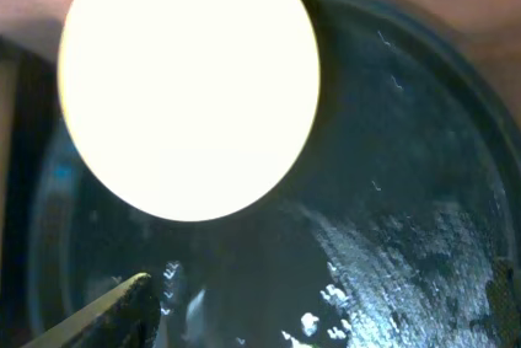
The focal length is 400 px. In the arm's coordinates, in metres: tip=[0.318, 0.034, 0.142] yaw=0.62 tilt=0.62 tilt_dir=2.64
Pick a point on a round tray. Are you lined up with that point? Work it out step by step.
Round tray: at (326, 284)
Going straight down, the gripper lands at: (390, 242)
Offset right in the picture ≈ -0.041 m
Offset up in the picture ≈ -0.028 m
Picture right, in the arm's axes = (cos(yaw), sin(yaw)) = (cos(0.62), sin(0.62)) = (0.814, 0.581)
Picture up, in the arm's axes = (-sin(yaw), cos(yaw)) = (-0.581, 0.814)
Move = offset right × picture right + offset up × picture up = -0.041 × (0.814, 0.581) + (-0.028) × (-0.581, 0.814) = (-0.017, -0.047) m
Goal = tip + move = (0.318, 0.034) + (-0.017, -0.047) = (0.301, -0.013) m
Distance to move = √((-0.017)² + (-0.047)²) = 0.050 m
Lined up (within 0.02 m)? 0.050 ≥ 0.02, so no
